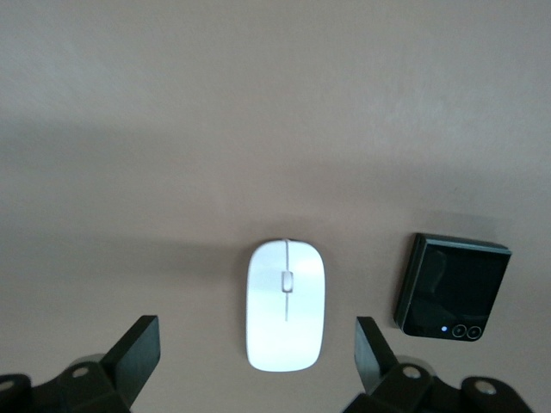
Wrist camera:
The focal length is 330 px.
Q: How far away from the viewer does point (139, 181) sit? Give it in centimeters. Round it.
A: Approx. 24 centimeters.
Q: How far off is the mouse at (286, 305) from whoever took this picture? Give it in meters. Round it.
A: Approx. 0.24 meters.
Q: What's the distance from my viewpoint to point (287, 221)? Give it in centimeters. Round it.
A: Approx. 25 centimeters.
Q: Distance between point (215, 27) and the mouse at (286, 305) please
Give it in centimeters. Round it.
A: Approx. 20 centimeters.
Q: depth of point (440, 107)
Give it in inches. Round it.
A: Approx. 9 inches.
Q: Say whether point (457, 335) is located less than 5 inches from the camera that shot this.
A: No.
